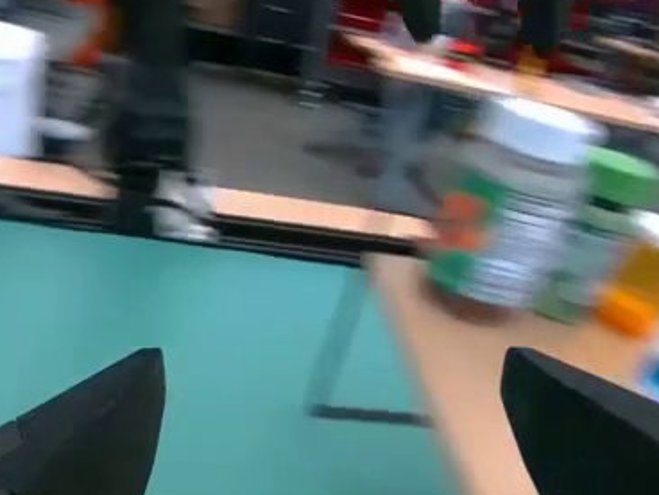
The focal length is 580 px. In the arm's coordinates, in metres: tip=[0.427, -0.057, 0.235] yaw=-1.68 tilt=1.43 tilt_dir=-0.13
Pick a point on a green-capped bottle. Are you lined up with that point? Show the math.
Green-capped bottle: pixel (615, 214)
Spot straight below the gripper: below the picture
Error right in the picture ≈ 0.176 m
Error up in the picture ≈ 0.199 m
Picture right, in the arm's axes = (cos(yaw), sin(yaw)) = (cos(-1.68), sin(-1.68)) = (-0.109, -0.994)
Picture up, in the arm's axes = (-sin(yaw), cos(yaw)) = (0.994, -0.109)
Move = error right * picture right + error up * picture up = 0.176 * (-0.109, -0.994) + 0.199 * (0.994, -0.109) = (0.179, -0.197) m
Target = tip + move = (0.427, -0.057) + (0.179, -0.197) = (0.606, -0.254) m
Length of the move = sqrt(0.179^2 + (-0.197)^2) = 0.266 m
Lined up (within 0.02 m)? 0.266 >= 0.02, so no
